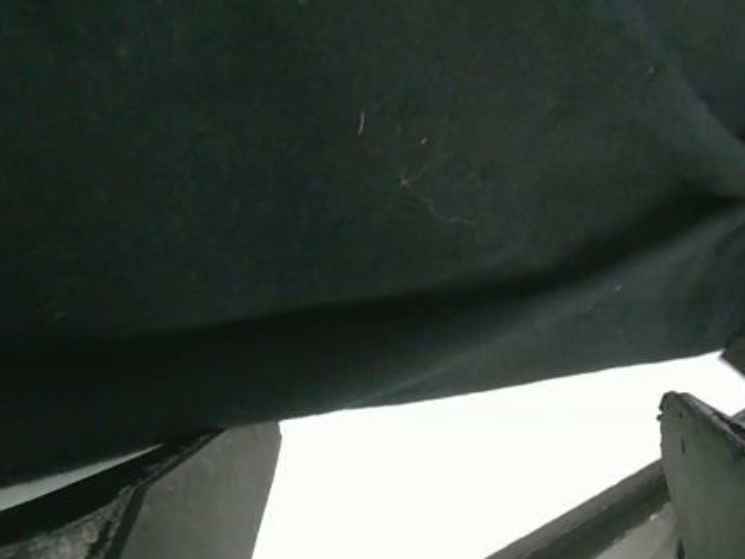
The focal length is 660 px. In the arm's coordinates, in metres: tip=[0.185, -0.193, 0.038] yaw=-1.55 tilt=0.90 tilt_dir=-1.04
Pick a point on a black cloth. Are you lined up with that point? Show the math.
Black cloth: at (263, 167)
Where the gripper would land if lowered vertically: (422, 375)
Offset right in the image ≈ -0.030 m
Offset up in the image ≈ 0.055 m
Image right, in the arm's axes = (cos(yaw), sin(yaw)) = (cos(-1.55), sin(-1.55)) = (0.021, -1.000)
Image up, in the arm's axes = (-sin(yaw), cos(yaw)) = (1.000, 0.021)
Move = offset right × image right + offset up × image up = -0.030 × (0.021, -1.000) + 0.055 × (1.000, 0.021) = (0.054, 0.031) m
Goal = tip + move = (0.185, -0.193) + (0.054, 0.031) = (0.239, -0.162) m
Distance to move = √(0.054² + 0.031²) = 0.062 m
Lined up (within 0.02 m)? 0.062 ≥ 0.02, so no
